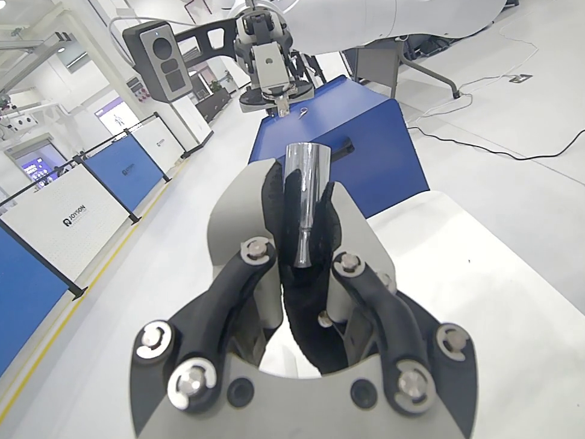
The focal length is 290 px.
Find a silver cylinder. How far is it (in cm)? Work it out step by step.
Location: (310, 159)
Edge pixels: (302, 267), (308, 142)
Size in the image = sqrt((308 - 302)^2 + (267 - 142)^2) = 125 px
Real size: about 5.0 cm
Distance = focal length * real size / size in the image = 290 * 5.0 / 125 = 11.6 cm
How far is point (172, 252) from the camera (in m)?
2.69
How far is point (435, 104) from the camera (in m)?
2.56
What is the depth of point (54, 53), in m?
5.32
